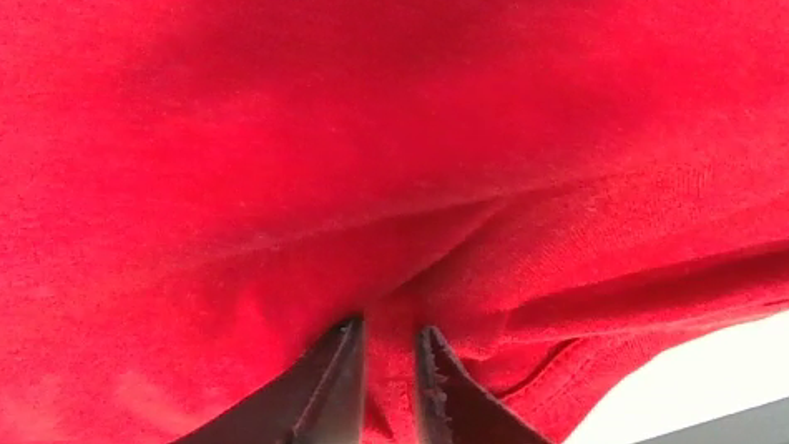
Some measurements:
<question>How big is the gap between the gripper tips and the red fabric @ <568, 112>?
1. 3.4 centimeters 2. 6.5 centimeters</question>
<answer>2</answer>
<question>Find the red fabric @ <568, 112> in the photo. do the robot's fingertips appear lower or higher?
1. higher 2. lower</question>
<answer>2</answer>
